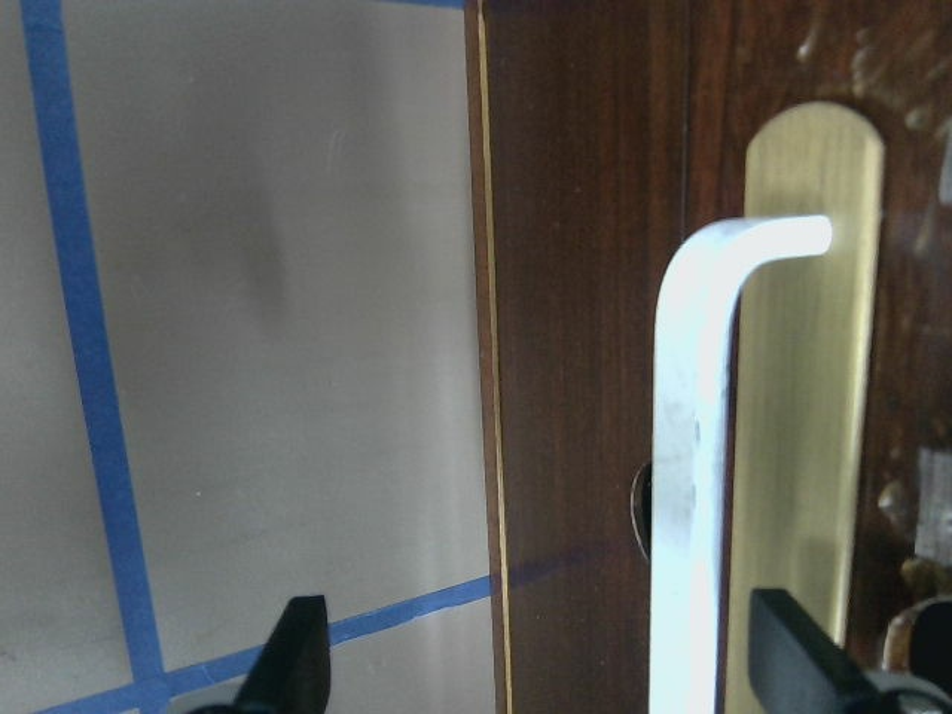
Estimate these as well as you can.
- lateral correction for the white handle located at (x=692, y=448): right
